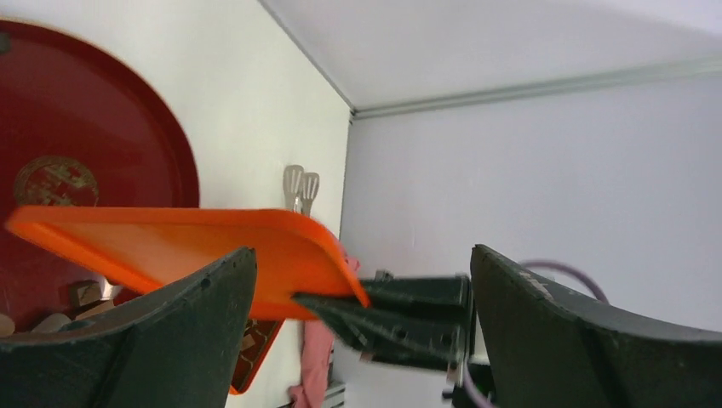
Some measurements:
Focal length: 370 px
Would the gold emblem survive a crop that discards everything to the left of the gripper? no
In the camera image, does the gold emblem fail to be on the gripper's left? no
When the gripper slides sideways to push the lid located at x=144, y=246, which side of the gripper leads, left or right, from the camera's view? left
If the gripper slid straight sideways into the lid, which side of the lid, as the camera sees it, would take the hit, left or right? right
